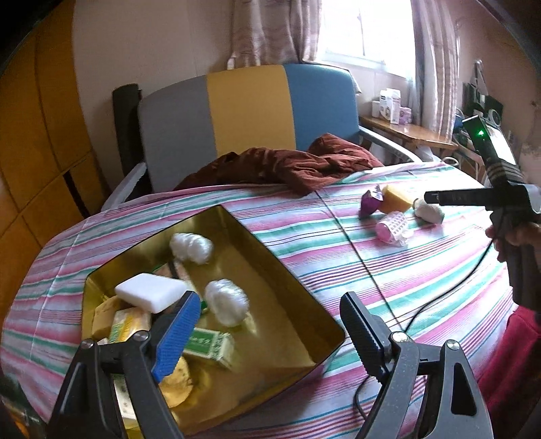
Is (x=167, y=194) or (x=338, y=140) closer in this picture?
(x=167, y=194)

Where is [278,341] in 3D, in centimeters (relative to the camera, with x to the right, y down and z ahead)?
(1.0, 11.6, 21.0)

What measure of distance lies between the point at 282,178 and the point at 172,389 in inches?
16.61

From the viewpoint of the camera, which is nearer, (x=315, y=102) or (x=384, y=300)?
(x=384, y=300)

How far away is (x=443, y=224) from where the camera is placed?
33.5 centimetres

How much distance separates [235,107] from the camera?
2.655 ft

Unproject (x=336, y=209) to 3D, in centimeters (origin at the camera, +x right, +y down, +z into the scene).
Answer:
(13.1, -5.4, 38.7)

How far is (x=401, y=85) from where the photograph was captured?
1.034 metres

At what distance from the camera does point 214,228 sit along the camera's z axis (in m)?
0.346

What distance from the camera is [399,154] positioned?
0.707 meters

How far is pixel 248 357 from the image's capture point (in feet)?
0.648

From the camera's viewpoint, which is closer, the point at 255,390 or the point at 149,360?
the point at 149,360

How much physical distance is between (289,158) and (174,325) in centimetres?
42.3

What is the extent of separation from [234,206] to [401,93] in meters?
1.656

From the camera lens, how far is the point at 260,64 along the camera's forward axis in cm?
84.8

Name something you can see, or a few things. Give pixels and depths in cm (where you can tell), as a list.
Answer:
- brown cloth [287,165]: 42.5 cm
- black cable [432,301]
- green-and-white box [206,344]: 17.5 cm
- gold tray [258,246]: 26.5 cm
- white block [152,292]: 20.5 cm
- wooden side table [406,132]: 86.4 cm

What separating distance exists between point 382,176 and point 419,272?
332 mm

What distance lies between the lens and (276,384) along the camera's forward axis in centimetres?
17.3
